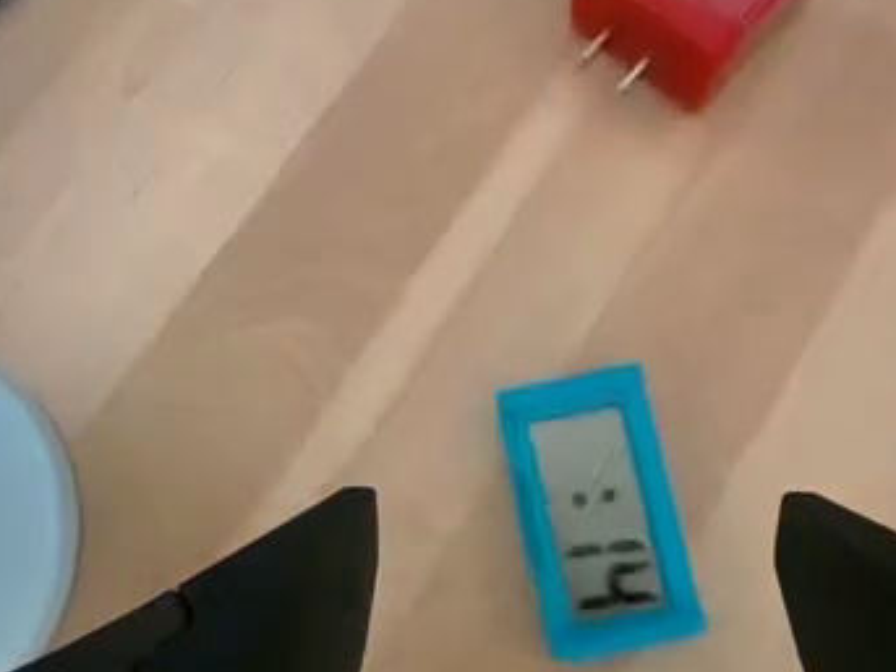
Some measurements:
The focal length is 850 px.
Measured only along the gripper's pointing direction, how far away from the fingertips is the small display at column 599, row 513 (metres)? 0.075 m
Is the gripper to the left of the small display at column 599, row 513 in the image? yes
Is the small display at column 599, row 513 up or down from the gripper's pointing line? down
